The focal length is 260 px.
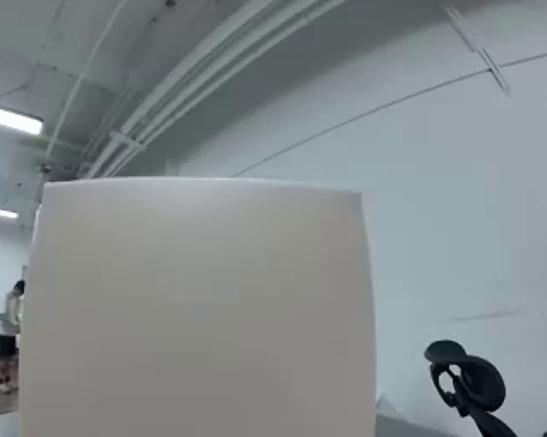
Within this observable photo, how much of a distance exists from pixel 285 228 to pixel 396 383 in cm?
130.0

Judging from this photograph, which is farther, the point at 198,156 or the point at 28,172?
the point at 28,172

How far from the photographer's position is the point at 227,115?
2.172 metres

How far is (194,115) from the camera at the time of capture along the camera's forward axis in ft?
8.125

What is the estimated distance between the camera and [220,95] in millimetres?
2304

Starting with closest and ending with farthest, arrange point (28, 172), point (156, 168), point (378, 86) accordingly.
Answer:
point (378, 86) < point (156, 168) < point (28, 172)

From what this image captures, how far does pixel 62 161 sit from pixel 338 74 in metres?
3.648

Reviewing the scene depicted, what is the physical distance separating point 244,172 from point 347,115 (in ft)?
2.491

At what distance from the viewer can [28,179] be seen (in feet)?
10.248

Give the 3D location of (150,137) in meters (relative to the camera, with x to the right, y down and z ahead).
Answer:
(-1.069, -0.776, 2.170)

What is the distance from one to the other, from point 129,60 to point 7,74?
141.1 centimetres

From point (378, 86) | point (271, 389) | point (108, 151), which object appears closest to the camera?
point (271, 389)

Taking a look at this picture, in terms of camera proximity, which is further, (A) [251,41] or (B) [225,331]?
(A) [251,41]

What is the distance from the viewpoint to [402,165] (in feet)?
4.240

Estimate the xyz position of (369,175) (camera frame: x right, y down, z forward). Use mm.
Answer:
(487, -220, 1373)

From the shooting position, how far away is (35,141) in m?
2.598

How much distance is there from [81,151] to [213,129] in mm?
2300

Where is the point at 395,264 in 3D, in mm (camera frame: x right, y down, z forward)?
(556, 191, 1184)

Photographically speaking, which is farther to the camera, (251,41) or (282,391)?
(251,41)

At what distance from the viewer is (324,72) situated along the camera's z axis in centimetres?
170.2

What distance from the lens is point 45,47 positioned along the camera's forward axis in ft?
5.475

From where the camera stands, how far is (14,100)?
2.033m

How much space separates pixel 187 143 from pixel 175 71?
866mm
